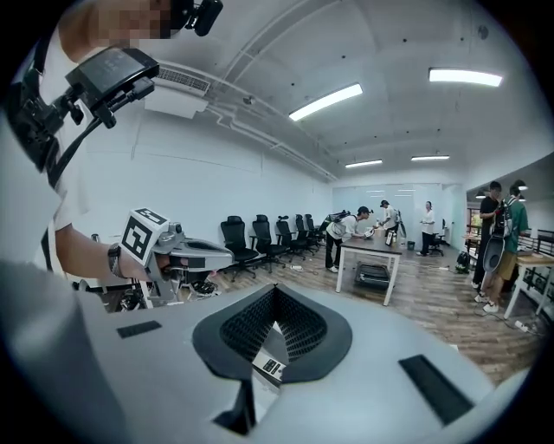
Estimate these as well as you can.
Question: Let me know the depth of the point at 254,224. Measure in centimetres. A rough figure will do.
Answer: about 297 cm

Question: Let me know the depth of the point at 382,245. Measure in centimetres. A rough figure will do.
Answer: about 155 cm

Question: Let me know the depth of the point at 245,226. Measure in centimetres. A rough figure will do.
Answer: about 296 cm

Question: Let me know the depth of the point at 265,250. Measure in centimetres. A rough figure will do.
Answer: about 283 cm

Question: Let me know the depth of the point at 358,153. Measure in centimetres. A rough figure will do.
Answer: about 440 cm

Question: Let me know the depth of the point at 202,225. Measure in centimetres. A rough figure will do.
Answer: about 231 cm

